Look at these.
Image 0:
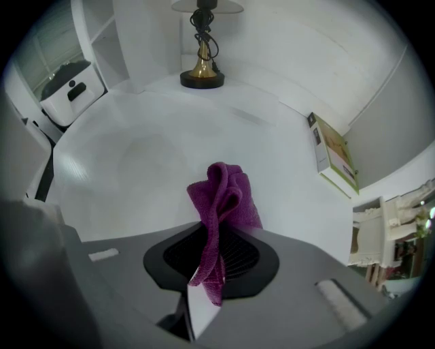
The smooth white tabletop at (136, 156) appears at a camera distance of 145 mm.
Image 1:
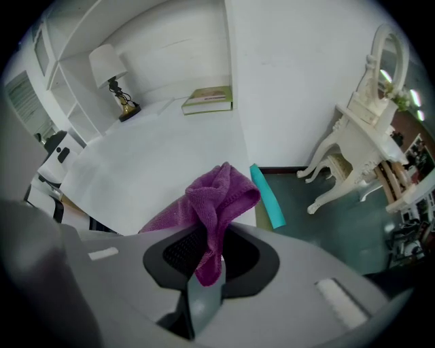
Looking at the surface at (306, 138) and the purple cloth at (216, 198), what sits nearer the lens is the purple cloth at (216, 198).
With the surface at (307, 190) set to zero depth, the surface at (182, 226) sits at -732 mm.
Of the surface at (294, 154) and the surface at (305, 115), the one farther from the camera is the surface at (294, 154).
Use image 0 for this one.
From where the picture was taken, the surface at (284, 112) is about 245 mm away.
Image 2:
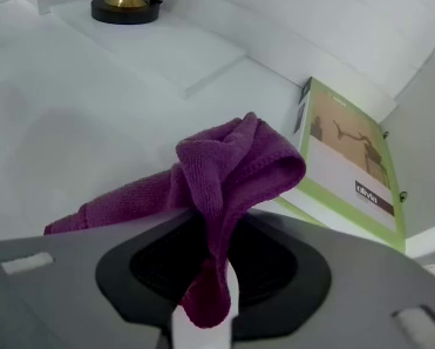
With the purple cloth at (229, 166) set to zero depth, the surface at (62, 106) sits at 35 mm.
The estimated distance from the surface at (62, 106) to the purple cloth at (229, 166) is 175 mm.
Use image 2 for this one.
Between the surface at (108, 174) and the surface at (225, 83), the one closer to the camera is the surface at (108, 174).
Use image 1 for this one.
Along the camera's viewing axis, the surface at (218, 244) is 90 mm out.
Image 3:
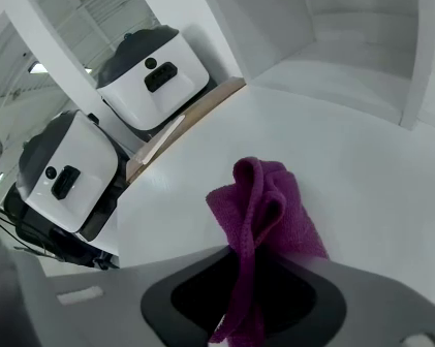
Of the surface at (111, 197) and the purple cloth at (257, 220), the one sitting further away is the surface at (111, 197).
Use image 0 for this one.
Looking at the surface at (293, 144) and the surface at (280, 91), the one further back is the surface at (280, 91).
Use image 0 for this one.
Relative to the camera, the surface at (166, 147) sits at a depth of 157 mm.
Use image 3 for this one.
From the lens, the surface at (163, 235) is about 184 mm away.
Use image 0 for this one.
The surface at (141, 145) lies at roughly 155 mm from the camera.
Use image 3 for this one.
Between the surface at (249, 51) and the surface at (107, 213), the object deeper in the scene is the surface at (107, 213).
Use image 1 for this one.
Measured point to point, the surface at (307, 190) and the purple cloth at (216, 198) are 1177 mm apart.
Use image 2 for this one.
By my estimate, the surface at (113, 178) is 130 mm from the camera.
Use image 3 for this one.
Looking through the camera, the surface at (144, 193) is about 261 mm away.
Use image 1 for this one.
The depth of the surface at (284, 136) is 631 mm.
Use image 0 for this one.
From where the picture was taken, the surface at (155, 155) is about 150 mm away.
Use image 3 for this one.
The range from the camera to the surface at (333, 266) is 59 mm.
